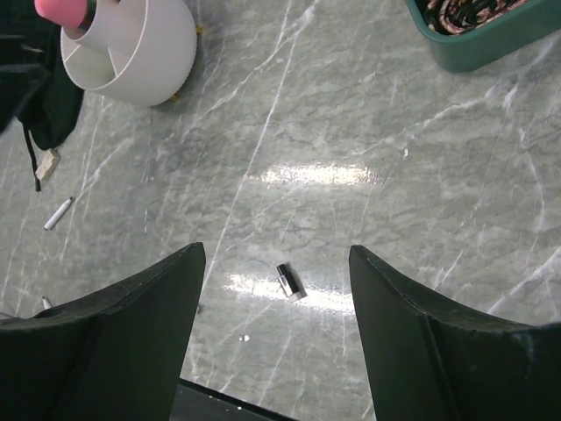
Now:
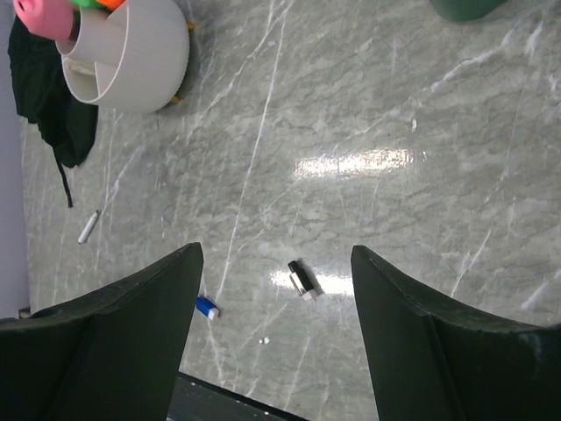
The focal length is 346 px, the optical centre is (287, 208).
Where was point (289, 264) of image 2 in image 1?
[278, 267]
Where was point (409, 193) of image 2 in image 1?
[396, 212]
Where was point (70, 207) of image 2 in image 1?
[38, 191]
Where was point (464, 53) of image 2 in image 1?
[453, 98]
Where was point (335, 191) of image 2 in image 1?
[328, 204]
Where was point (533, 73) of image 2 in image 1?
[507, 124]
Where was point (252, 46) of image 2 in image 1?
[260, 59]
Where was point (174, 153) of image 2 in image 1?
[167, 149]
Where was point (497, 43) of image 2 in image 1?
[481, 95]
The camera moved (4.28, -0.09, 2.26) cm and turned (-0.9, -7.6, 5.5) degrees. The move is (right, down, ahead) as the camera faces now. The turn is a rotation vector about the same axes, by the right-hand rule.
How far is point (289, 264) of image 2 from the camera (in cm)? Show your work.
Match in image 1: (278, 267)
Lens distortion: small
Corrected for the turn = (278, 267) rotated by (0.9, 7.6, -5.5) degrees = (329, 260)
Parallax in x = 329 − 289 = 40 px
Pixels from centre = 329 − 287 = 42 px
Depth = (focal length × move right − pixels from centre × move ahead) ÷ parallax = (346 × 4.28 − 42 × 2.26) ÷ 40 = (1480.88 − 94.92) ÷ 40 = 1385.96 ÷ 40 = 34.6 cm
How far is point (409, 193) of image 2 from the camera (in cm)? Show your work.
Match in image 1: (396, 212)
Lens distortion: small
Corrected for the turn = (396, 212) rotated by (0.9, 7.6, -5.5) degrees = (449, 193)
Parallax in x = 449 − 409 = 40 px
Pixels from centre = 449 − 287 = 162 px
Depth = (focal length × move right − pixels from centre × move ahead) ÷ parallax = (346 × 4.28 − 162 × 2.26) ÷ 40 = (1480.88 − 366.12) ÷ 40 = 1114.76 ÷ 40 = 27.9 cm
